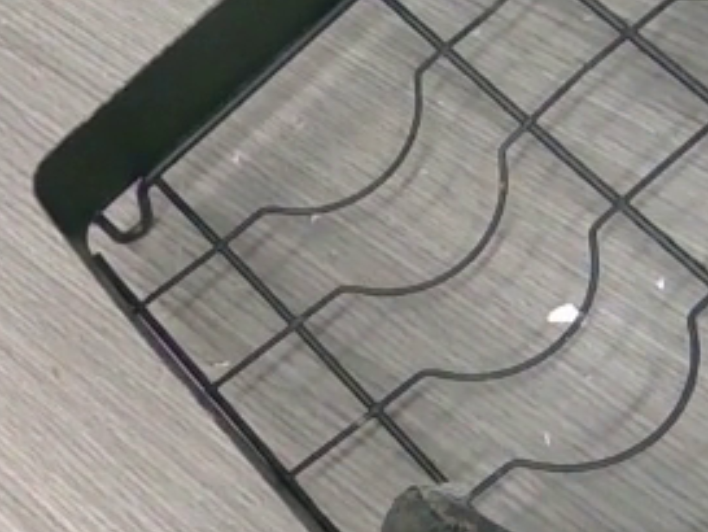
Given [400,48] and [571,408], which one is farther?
[400,48]

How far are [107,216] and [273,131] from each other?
0.063 meters

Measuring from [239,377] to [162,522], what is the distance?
2.10 inches

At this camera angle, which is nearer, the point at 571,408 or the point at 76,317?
the point at 571,408

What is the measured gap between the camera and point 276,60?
365 millimetres

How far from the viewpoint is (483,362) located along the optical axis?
1.120 ft

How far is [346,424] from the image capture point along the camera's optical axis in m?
0.357

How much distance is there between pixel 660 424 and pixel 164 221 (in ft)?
0.539

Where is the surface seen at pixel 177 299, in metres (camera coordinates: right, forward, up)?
(-0.059, 0.374, -0.011)

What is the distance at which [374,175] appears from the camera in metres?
0.378

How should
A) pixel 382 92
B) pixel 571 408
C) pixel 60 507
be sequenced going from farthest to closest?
pixel 382 92 → pixel 60 507 → pixel 571 408

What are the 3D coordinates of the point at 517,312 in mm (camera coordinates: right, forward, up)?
(45, 344, -14)

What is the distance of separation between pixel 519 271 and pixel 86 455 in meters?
0.147

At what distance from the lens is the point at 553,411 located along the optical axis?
0.334 m

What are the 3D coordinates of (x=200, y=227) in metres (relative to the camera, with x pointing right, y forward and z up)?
(-0.048, 0.355, 0.012)

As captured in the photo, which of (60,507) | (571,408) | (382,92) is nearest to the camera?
(571,408)

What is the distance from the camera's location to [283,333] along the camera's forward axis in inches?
13.42

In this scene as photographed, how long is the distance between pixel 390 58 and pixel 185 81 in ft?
0.268

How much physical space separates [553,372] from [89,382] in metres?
0.146

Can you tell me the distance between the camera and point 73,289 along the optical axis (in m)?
0.380

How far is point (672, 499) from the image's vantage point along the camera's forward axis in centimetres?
33.6

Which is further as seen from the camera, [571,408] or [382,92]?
[382,92]

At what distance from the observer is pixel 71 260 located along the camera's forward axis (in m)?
0.383
